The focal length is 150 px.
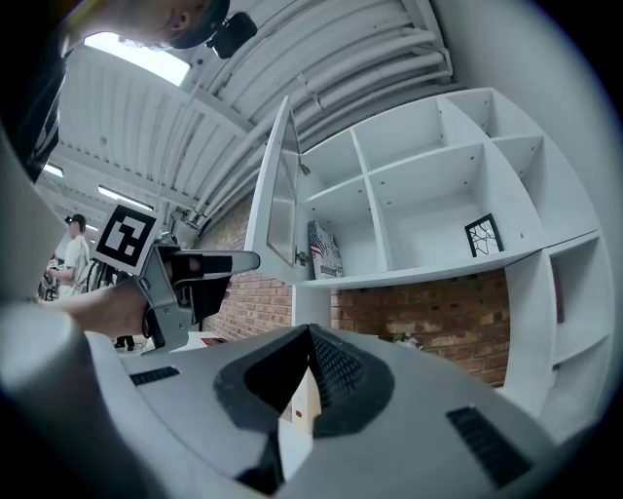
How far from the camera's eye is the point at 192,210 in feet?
7.34

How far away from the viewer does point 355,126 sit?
19.95 inches

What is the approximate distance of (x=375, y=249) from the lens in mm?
574

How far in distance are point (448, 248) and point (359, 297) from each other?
40.9cm

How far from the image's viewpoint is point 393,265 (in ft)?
1.71

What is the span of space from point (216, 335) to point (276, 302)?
111.5cm

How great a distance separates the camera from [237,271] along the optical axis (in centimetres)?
17.0

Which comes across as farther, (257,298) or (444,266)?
(257,298)

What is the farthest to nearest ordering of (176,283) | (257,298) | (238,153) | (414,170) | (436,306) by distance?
1. (238,153)
2. (257,298)
3. (436,306)
4. (414,170)
5. (176,283)

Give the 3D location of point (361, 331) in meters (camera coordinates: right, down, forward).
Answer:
(0.218, 0.357, 0.572)

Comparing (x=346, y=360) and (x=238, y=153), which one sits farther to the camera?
(x=238, y=153)

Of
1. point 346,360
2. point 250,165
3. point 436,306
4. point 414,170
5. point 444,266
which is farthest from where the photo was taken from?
point 250,165

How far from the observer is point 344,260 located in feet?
2.11

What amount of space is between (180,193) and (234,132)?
1914 mm

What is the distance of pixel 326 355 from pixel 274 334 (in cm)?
3.7

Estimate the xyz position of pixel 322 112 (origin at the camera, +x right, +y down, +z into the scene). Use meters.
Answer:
(0.090, -1.096, 0.920)

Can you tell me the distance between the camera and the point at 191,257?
0.13 metres

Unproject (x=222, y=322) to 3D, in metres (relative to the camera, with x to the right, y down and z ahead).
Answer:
(-0.933, 0.760, 1.312)

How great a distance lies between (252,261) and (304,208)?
1.459 feet

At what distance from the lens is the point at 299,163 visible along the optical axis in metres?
0.63

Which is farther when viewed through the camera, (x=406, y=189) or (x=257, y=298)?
(x=257, y=298)

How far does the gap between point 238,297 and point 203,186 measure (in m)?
2.04

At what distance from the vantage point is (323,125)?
1035 mm
